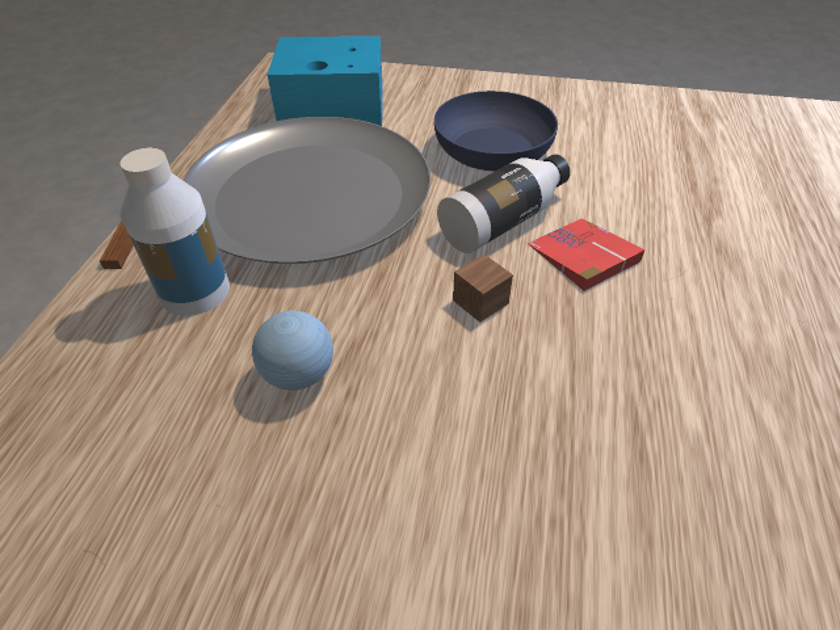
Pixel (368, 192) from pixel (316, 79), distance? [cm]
15
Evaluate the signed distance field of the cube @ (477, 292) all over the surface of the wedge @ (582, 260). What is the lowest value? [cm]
6
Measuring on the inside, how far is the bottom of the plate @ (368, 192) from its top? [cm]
2
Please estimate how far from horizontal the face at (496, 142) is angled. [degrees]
0
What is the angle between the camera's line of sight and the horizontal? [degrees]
47
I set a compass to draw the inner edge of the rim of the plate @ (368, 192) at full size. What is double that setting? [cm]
24
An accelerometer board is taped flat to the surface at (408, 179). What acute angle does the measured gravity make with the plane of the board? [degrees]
64
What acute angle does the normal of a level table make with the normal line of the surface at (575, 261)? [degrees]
11
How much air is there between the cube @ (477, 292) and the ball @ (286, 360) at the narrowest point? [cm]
11
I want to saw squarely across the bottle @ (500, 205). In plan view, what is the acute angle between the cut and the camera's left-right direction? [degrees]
49
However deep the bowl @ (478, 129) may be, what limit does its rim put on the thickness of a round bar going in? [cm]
13
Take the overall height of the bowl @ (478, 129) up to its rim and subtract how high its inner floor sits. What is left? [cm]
3
